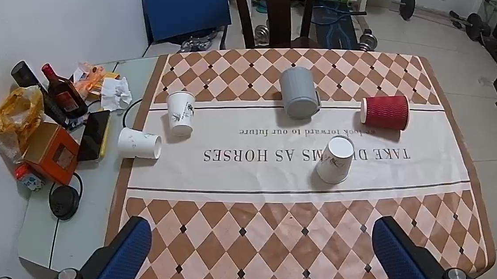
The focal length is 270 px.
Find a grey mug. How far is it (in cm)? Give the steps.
Location: (301, 101)
Edge pixels: (290, 67), (307, 118)
Apparent span = sqrt((307 - 290)^2 + (118 - 67)^2) = 54 px
Real span ≈ 12.8 cm
Distance from the camera = focal length * real span / apparent span = 270 * 12.8 / 54 = 64.0 cm
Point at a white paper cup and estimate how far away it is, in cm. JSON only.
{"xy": [134, 143], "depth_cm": 55.5}
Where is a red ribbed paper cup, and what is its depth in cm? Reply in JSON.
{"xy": [379, 111], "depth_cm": 58.2}
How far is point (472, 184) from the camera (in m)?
0.524
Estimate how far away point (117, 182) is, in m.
0.565
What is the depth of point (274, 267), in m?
0.462
